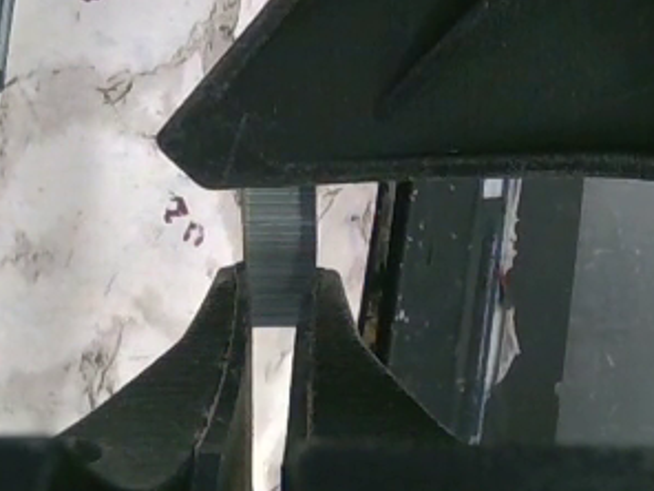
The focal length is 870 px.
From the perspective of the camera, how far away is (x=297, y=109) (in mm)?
132

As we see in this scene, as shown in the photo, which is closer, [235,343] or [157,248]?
[235,343]

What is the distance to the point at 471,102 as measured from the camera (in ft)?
0.42

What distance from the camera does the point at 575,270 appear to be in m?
0.45

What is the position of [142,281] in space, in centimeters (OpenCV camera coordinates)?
(-6.3, 1.2, 29.5)

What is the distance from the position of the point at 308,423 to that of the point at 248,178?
6.0 centimetres

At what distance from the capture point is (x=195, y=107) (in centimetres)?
13.5

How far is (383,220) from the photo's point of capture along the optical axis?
36.9 cm

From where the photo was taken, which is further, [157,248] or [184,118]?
[157,248]

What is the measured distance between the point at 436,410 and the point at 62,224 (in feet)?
0.65

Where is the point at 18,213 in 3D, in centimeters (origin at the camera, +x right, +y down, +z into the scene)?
(-9.5, -1.0, 26.6)

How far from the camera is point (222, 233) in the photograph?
1.031 ft

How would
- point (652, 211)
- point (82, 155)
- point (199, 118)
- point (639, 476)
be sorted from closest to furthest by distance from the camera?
point (639, 476) → point (199, 118) → point (82, 155) → point (652, 211)

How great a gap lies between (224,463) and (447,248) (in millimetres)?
325

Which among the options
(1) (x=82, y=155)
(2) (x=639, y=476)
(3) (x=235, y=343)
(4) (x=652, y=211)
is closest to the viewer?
(2) (x=639, y=476)

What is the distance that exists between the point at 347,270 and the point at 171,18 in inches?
4.88

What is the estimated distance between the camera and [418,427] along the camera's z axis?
8.4 centimetres

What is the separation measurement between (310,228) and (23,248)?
0.15m

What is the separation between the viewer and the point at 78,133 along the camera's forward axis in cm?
27.6

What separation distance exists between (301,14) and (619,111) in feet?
0.16

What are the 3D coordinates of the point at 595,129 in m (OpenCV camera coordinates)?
(0.040, -0.017, 0.127)

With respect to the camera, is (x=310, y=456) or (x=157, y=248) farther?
(x=157, y=248)

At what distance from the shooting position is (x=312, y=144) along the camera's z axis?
13.3cm
